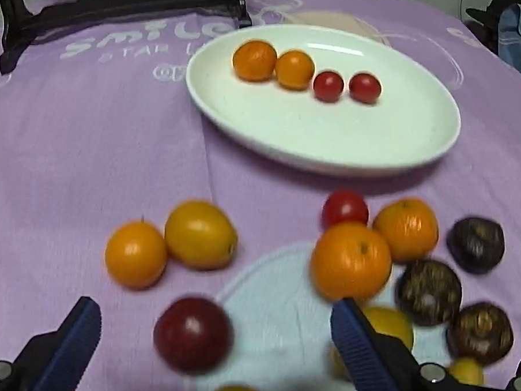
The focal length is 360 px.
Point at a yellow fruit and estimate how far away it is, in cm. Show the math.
Location: (200, 233)
Edges: (170, 213), (232, 259)
Size in pixels = √((232 - 170)² + (259 - 213)²) = 77 px
True size ≈ 4.2 cm
Distance from the camera = focal length × true size / size in pixels = 360 × 4.2 / 77 = 19.6 cm
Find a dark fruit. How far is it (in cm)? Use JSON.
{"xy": [427, 293], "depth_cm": 16.6}
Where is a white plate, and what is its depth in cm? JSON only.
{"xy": [411, 127], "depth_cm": 28.3}
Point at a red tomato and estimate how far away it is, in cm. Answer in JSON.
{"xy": [344, 205], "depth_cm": 20.3}
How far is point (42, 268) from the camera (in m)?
0.203
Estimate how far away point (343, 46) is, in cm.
36.4
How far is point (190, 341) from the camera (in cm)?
14.6
